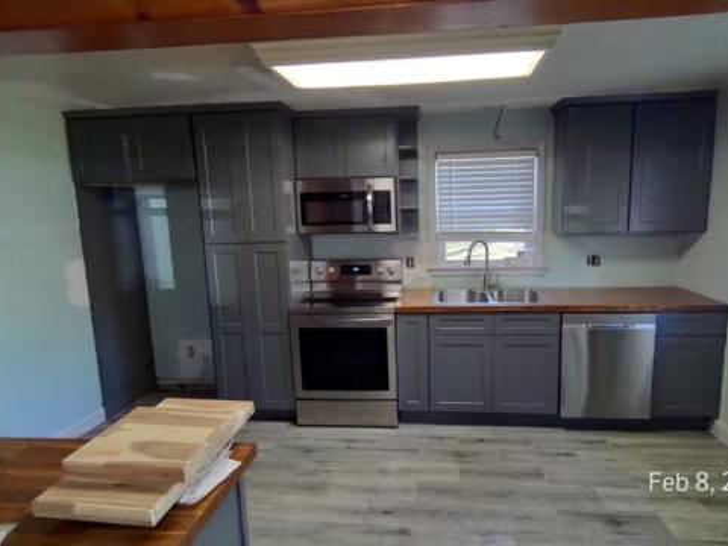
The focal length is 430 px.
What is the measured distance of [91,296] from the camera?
11.3ft

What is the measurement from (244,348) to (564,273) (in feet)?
8.53

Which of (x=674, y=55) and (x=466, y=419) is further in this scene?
(x=466, y=419)

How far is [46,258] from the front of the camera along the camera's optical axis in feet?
10.1

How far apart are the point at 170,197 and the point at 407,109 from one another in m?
2.16

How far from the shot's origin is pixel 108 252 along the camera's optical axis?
357cm

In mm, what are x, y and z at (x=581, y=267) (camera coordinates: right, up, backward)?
(1785, 43, -3392)

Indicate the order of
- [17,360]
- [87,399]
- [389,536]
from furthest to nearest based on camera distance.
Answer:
[87,399]
[17,360]
[389,536]

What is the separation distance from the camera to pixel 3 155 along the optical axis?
2.81m

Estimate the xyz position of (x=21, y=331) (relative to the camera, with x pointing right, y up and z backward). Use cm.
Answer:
(-213, -37, -290)

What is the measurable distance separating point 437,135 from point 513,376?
77.4 inches

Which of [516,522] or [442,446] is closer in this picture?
[516,522]

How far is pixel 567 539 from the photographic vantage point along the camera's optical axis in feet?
6.51

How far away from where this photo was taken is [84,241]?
133 inches

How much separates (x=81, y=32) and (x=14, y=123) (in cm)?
228

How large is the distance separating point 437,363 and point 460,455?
2.07 ft

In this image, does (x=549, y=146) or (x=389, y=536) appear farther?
(x=549, y=146)

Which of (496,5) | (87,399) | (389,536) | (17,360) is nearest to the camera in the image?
(496,5)

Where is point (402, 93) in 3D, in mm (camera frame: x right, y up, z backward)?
(255, 1148, -2744)

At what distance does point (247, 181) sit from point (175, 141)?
23.0 inches

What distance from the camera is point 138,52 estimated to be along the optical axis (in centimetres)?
210

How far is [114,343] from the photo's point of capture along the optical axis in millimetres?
3646

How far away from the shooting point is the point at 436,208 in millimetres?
3540
